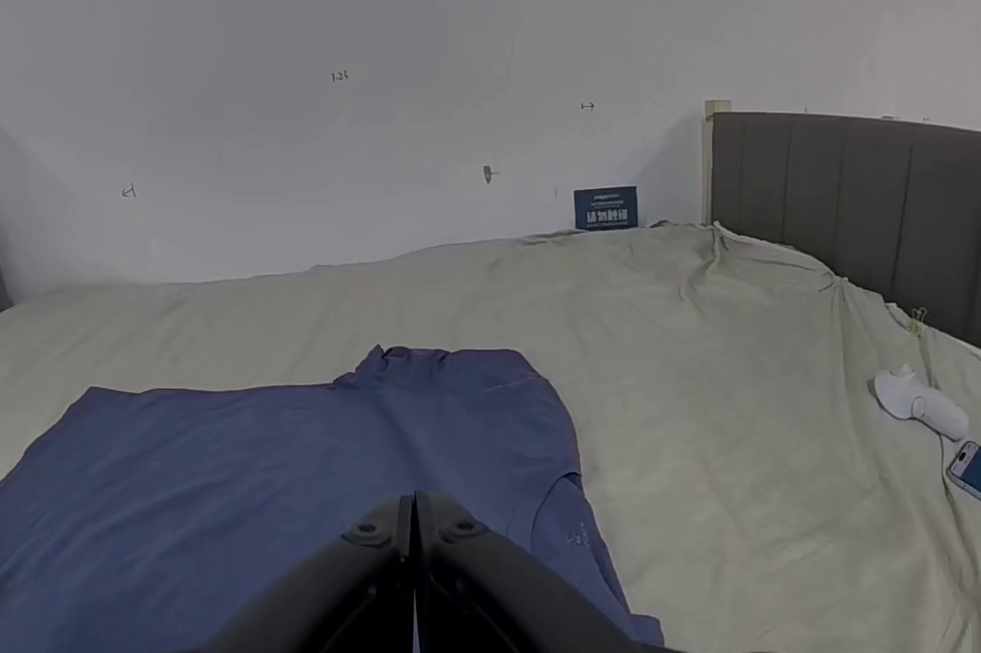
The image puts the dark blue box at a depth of 48 inches.
